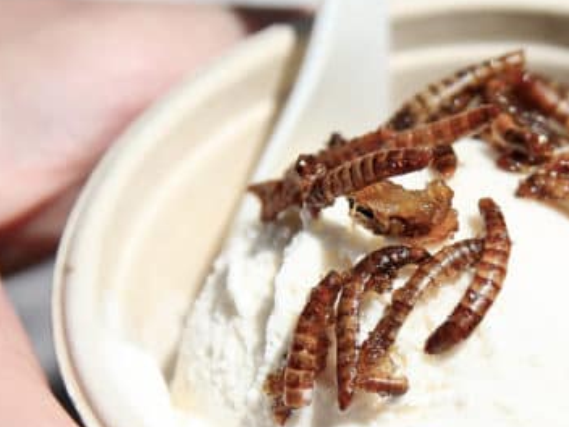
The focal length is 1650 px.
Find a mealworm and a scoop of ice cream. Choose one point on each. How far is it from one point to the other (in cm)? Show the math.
Mealworm: pixel (349, 309), depth ~ 18.0 cm
Scoop of ice cream: pixel (463, 403), depth ~ 18.6 cm
Gap in the image plane ~ 1.6 cm
Depth gap = 18.6 - 18.0 = 0.6 cm
Total distance = sqrt(gap in the image plane**2 + depth gap**2) = sqrt(1.6**2 + 0.6**2) = 1.7 cm
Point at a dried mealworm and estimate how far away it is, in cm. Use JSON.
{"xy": [406, 138], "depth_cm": 19.4}
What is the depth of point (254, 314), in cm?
19.3
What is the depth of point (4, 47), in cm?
22.8
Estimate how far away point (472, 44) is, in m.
0.23
